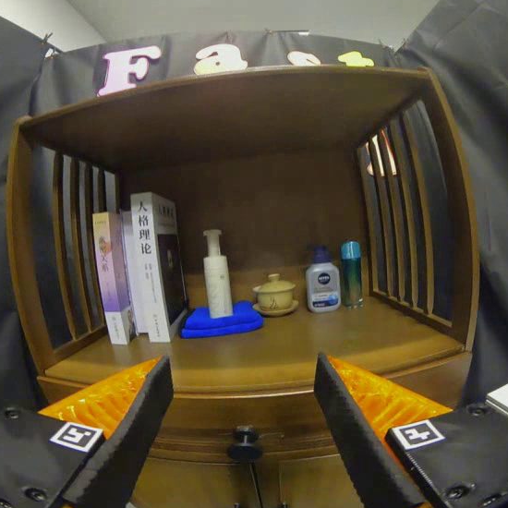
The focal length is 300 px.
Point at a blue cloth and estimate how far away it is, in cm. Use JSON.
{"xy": [200, 327], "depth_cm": 46.3}
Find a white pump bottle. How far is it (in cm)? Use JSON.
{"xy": [217, 281], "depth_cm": 52.4}
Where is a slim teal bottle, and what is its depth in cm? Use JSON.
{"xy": [353, 273], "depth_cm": 53.2}
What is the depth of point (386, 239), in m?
0.515
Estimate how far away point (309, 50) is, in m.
1.314
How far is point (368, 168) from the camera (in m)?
0.578
